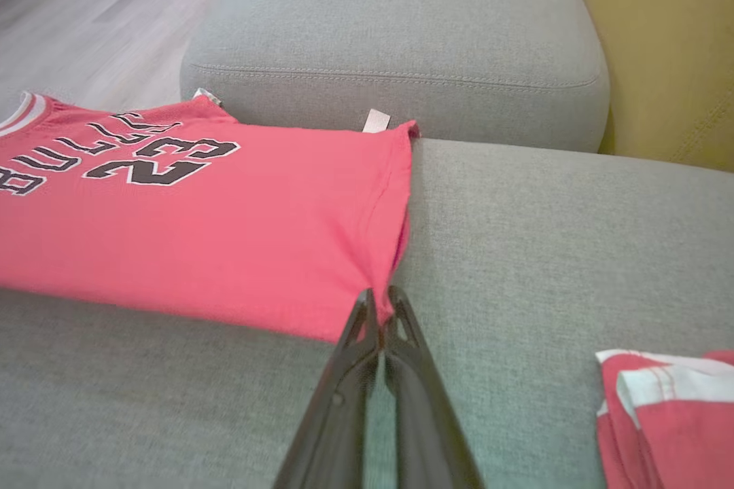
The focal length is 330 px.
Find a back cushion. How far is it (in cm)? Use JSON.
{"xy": [391, 61], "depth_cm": 37.0}
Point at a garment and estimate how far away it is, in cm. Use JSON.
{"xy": [166, 210], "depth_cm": 18.6}
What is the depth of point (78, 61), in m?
1.065
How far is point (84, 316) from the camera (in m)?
0.173
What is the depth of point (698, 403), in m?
0.116
